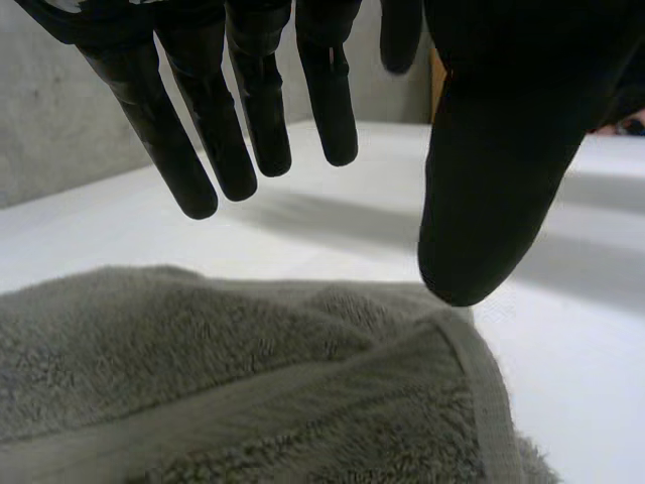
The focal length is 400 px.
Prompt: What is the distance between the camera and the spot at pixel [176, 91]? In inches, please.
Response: I'd say 29.2 in.

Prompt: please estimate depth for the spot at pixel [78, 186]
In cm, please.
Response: Around 67.1 cm.

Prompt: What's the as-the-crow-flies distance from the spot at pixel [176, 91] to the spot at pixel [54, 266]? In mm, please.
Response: That's roughly 475 mm.

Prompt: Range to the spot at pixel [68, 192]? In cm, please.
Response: Looks like 65.4 cm.

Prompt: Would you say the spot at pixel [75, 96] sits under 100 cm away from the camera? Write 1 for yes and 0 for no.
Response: 1

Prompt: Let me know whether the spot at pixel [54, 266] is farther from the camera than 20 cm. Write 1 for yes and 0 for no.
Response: 1

